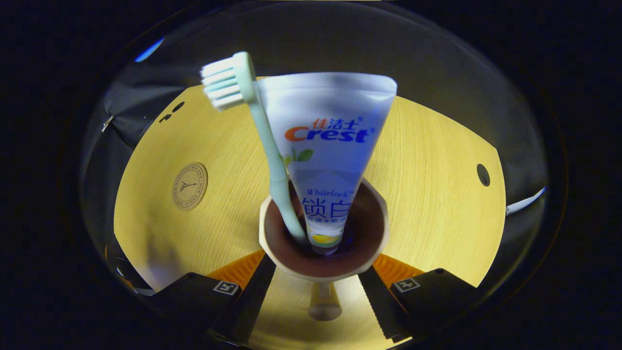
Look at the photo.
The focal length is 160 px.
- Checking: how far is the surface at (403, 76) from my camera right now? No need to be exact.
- 21 cm.
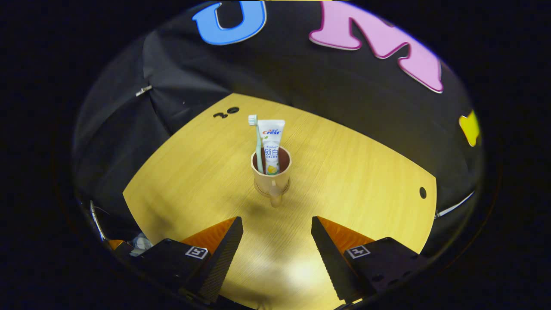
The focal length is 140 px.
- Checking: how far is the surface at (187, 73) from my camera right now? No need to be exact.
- 47 cm.
